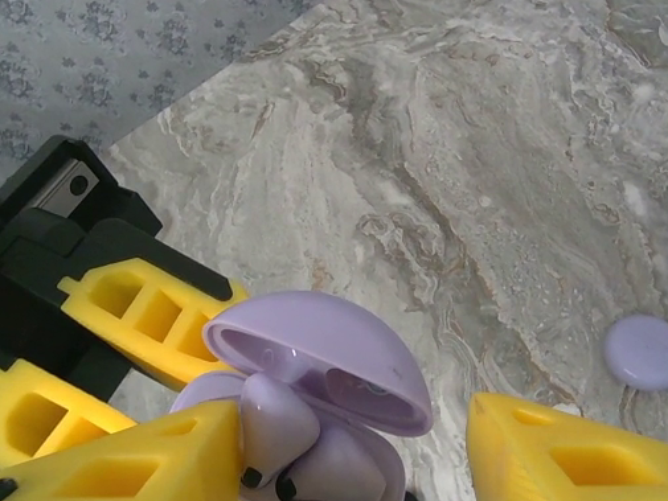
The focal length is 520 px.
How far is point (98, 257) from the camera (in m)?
0.127
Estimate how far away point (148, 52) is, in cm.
63.6
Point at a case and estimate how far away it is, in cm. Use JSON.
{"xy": [312, 340], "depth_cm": 9.3}
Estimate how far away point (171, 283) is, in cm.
12.4
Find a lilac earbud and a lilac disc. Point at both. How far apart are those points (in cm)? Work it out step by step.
Lilac earbud: at (281, 426), depth ≈ 9.0 cm
Lilac disc: at (647, 356), depth ≈ 32.9 cm
Difference in the image plane ≈ 21.0 cm
Depth difference = 32.9 − 9.0 = 23.9 cm
Distance = √(difference in the image plane² + depth difference²) = √(21.0² + 23.9²) = 31.8 cm
